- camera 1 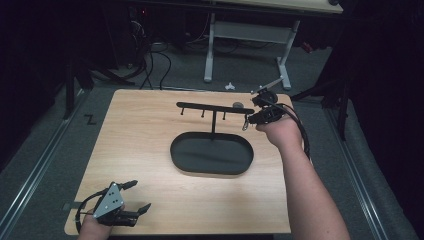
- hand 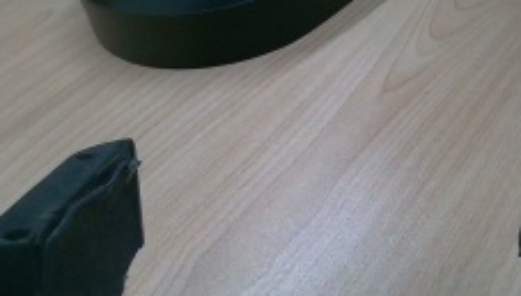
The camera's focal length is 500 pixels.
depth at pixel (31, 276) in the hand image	6.6 cm
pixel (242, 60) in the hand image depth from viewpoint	24.6 cm
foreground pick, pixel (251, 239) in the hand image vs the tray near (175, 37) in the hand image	Pixel (251, 239) in the hand image
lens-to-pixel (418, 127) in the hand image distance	19.7 cm
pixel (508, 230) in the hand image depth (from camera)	15.9 cm
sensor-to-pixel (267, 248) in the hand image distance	16.8 cm
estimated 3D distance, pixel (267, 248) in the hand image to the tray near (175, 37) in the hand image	11.8 cm
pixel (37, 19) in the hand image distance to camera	31.1 cm
